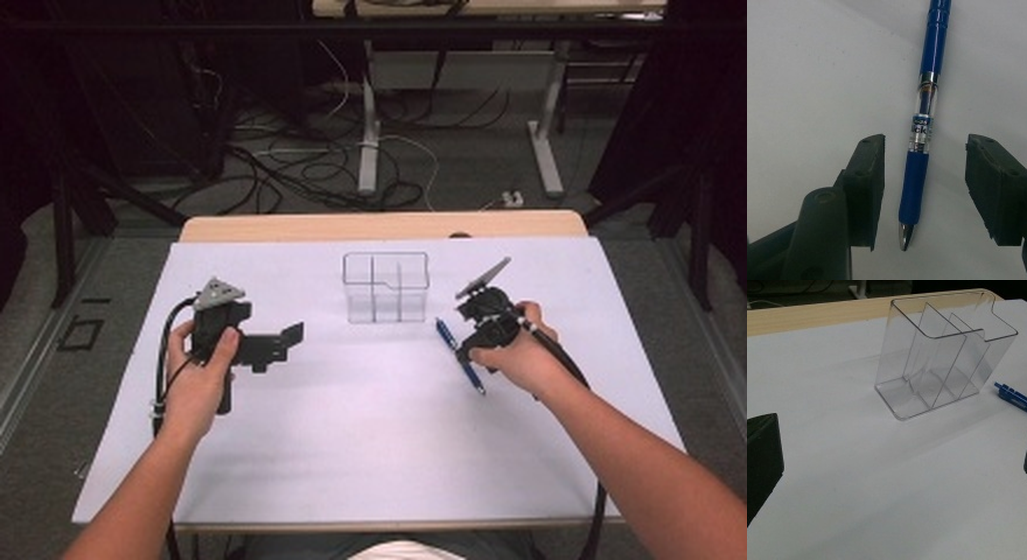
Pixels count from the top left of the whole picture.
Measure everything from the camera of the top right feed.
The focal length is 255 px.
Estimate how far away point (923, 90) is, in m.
0.135
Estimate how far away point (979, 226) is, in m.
0.142
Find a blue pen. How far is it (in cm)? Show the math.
Position in the image: (923, 125)
Edge pixels: (911, 123), (932, 126)
Apparent size = √((932 − 911)² + (126 − 123)²) = 21 px
Real size ≈ 1.1 cm
Depth = focal length × real size ÷ apparent size = 255 × 1.1 ÷ 21 = 13.4 cm
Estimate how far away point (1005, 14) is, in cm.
14.6
